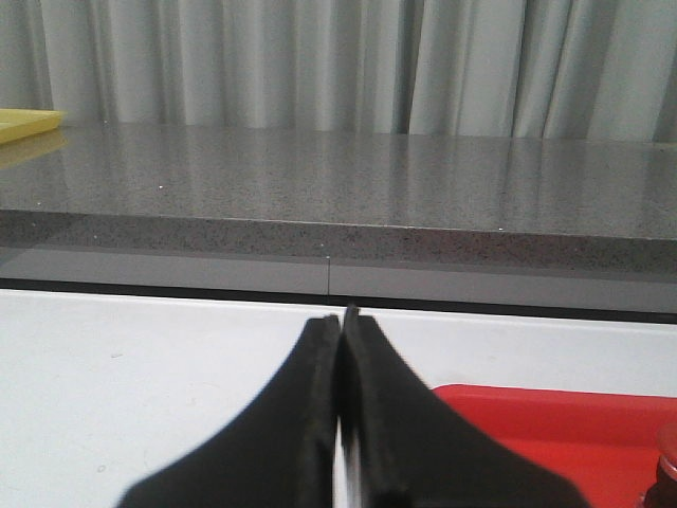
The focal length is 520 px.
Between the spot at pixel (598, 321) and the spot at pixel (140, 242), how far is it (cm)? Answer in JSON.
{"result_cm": 50.1}
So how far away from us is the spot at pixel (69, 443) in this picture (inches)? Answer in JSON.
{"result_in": 14.7}
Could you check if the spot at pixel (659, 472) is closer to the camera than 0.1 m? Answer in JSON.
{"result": false}
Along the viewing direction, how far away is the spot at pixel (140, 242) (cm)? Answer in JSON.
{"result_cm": 56.8}
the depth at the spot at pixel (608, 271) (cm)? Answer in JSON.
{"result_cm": 53.6}
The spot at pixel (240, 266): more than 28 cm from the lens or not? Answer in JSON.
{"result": true}
